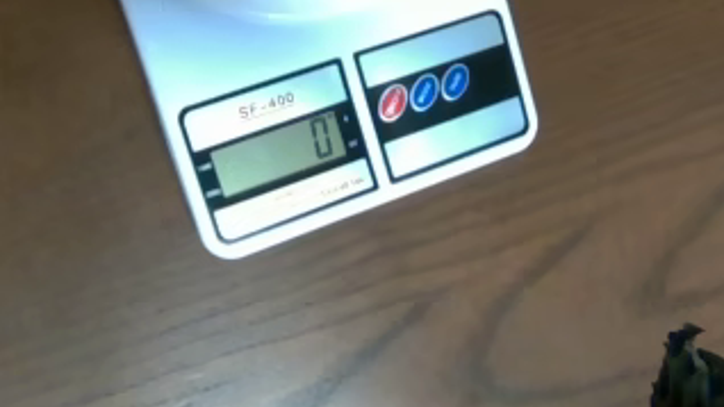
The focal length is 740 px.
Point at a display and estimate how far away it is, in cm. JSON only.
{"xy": [288, 151], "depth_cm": 29.0}
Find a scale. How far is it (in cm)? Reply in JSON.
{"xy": [338, 76], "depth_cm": 29.4}
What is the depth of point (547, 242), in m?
0.33
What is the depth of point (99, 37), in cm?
29.5
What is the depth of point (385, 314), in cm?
31.4
